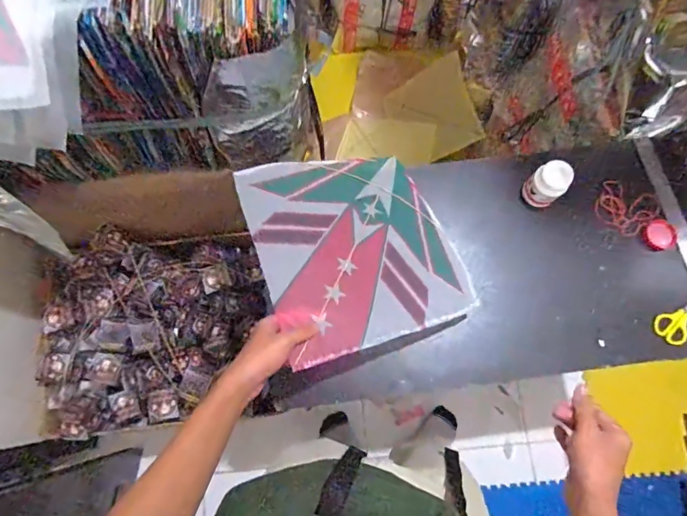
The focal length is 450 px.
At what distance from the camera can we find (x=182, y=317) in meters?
1.042

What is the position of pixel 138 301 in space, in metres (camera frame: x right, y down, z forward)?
(-0.472, 0.099, 1.034)

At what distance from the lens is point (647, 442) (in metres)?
1.449

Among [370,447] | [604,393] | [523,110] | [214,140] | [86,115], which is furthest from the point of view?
[604,393]

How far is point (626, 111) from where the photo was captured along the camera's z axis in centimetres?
85.6

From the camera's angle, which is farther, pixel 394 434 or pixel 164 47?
pixel 394 434

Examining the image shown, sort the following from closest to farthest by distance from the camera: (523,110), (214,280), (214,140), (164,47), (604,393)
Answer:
(164,47) → (214,140) → (214,280) → (523,110) → (604,393)

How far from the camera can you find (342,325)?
628 millimetres

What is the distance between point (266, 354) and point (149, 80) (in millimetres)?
400

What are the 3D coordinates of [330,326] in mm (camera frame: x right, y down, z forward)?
(-18, 95, 617)

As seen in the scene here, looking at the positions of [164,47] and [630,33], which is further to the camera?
[630,33]

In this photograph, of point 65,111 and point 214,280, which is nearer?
point 65,111

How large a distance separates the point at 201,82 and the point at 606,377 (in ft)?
5.271

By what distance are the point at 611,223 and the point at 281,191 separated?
23.14 inches

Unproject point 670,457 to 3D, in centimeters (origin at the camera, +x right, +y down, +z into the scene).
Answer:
(100.7, 61.6, 138.2)

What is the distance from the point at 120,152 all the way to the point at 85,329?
0.467 metres

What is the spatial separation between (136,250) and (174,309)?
16.5 centimetres

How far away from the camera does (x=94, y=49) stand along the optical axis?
0.542 m

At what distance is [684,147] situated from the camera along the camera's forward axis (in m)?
0.934

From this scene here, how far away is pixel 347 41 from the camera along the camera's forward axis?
1.664 m

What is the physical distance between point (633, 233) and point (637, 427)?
40.36 inches

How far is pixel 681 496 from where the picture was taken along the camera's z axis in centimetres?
131.9

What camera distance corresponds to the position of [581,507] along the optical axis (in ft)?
1.548
